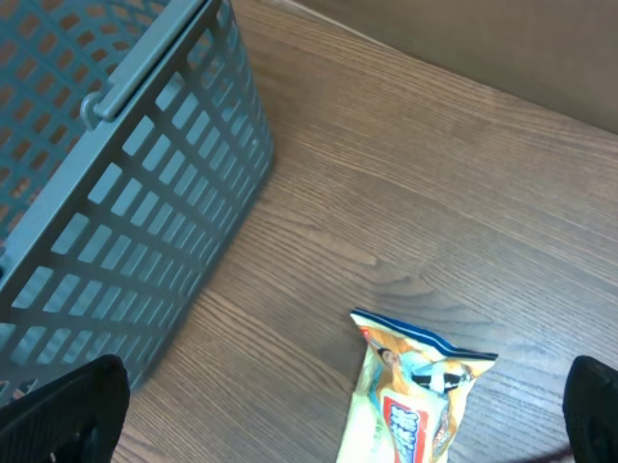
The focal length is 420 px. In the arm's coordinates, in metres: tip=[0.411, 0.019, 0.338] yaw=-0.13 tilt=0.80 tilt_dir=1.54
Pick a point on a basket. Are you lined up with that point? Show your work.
Basket: pixel (98, 139)
Where the gripper would land, going straight down: (372, 380)
Error right in the picture ≈ -0.135 m
Error up in the picture ≈ 0.119 m
Picture right, in the arm's axes = (cos(yaw), sin(yaw)) = (cos(-0.13), sin(-0.13)) = (0.992, -0.130)
Picture up, in the arm's axes = (-sin(yaw), cos(yaw)) = (0.130, 0.992)
Move = error right × picture right + error up × picture up = -0.135 × (0.992, -0.130) + 0.119 × (0.130, 0.992) = (-0.118, 0.136) m
New position = tip + move = (0.411, 0.019) + (-0.118, 0.136) = (0.293, 0.155) m
Distance to move = √((-0.118)² + 0.136²) = 0.180 m
Lined up (within 0.02 m)? 0.180 ≥ 0.02, so no
